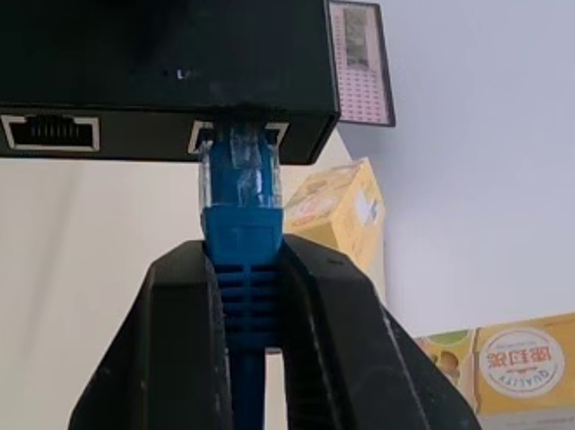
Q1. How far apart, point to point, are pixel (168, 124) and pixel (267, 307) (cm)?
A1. I'd say 3.3 cm.

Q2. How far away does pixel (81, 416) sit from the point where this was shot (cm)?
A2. Looks like 6.6 cm.

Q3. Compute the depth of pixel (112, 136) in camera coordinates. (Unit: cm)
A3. Maybe 10.7 cm.

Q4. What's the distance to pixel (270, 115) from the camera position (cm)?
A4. Pixel (270, 115) sits about 10.7 cm away.

